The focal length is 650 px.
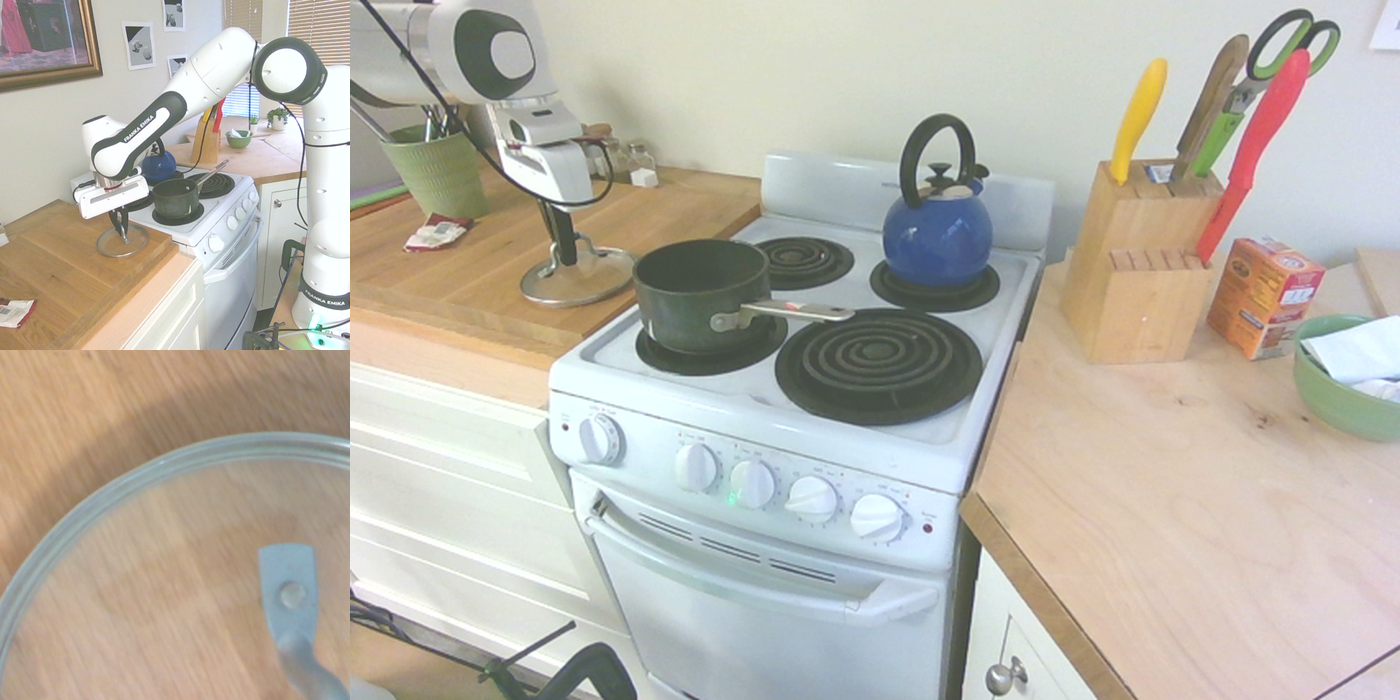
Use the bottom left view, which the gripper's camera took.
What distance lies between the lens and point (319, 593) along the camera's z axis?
0.18 m

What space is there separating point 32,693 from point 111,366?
0.308 feet

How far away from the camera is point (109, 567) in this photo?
18.1 centimetres

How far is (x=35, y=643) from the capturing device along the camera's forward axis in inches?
7.11

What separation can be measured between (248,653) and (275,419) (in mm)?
67

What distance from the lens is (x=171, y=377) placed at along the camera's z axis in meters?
0.18

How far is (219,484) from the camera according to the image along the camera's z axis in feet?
0.60

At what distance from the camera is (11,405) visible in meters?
0.18

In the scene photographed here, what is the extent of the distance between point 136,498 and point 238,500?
2.9 cm

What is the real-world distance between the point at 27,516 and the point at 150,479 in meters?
0.04

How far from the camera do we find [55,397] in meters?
0.18

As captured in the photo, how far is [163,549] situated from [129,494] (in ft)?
0.06

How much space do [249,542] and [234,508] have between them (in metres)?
0.01

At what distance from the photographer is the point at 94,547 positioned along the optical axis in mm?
181

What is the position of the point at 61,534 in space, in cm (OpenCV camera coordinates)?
(-3.1, 0.2, 17.8)

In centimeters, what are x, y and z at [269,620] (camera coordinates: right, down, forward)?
(2.7, 2.7, 18.4)

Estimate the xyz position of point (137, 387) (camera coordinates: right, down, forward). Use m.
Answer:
(-0.011, -0.039, 0.183)

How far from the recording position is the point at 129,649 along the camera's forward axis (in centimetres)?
18.2
